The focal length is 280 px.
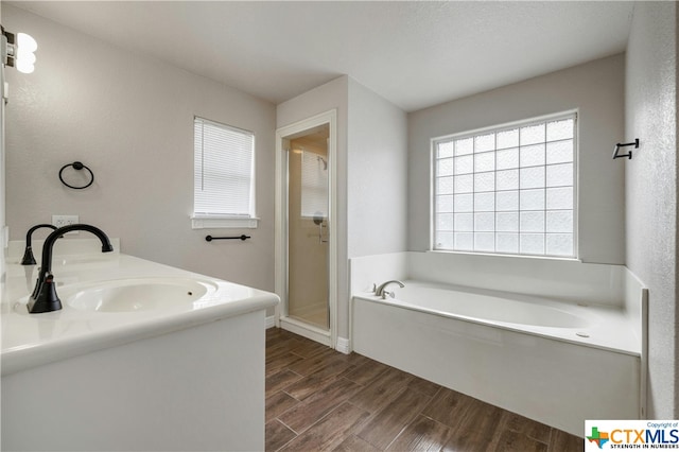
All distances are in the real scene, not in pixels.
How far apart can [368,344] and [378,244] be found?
0.94 m

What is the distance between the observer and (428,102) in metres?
3.03

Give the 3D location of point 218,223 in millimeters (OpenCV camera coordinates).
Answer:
(-1105, -24, 2578)

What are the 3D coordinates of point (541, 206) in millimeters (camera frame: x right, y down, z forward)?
(1830, -178, 2566)

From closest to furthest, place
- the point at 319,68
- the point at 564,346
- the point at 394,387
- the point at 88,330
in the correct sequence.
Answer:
the point at 88,330
the point at 564,346
the point at 394,387
the point at 319,68

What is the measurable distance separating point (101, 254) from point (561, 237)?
11.7ft

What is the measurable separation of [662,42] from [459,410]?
1.97 metres

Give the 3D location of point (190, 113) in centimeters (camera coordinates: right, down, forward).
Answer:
(-127, -96, 241)

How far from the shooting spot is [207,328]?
729mm

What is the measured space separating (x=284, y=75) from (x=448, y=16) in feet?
4.47

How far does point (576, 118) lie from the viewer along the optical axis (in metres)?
2.36

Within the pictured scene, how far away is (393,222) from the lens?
306cm

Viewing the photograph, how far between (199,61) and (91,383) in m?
2.44

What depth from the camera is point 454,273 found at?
9.68 ft

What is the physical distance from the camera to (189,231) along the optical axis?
2404mm

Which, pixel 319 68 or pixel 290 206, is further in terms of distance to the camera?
pixel 290 206

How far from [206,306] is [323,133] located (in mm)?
2430

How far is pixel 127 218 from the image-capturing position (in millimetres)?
2074

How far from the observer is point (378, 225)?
2.84 meters

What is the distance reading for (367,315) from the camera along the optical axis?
7.84ft

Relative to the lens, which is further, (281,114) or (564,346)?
(281,114)

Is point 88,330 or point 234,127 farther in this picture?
point 234,127

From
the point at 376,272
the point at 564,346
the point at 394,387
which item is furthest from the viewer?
the point at 376,272
